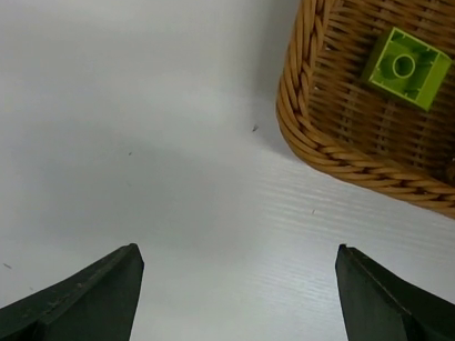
The fingertips would come level with the green brick at pixel (404, 67) after a forward move of 5.4 inches.
